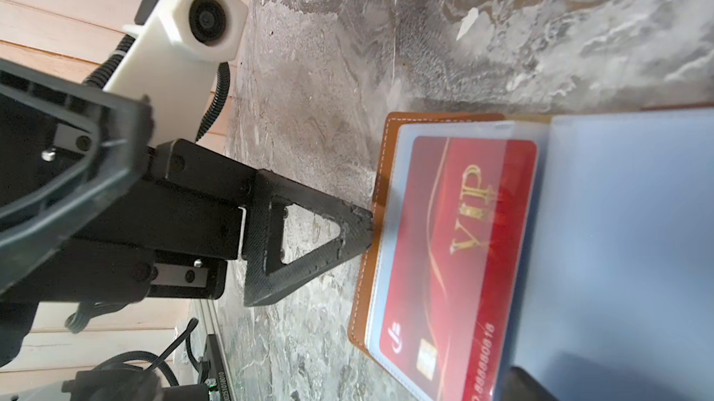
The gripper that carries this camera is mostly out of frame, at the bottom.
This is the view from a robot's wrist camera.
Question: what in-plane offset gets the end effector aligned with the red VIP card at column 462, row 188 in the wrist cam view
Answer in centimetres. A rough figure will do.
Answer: Right: 5 cm; up: 3 cm.

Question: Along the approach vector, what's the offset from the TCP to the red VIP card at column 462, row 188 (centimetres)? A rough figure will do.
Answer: 5 cm.

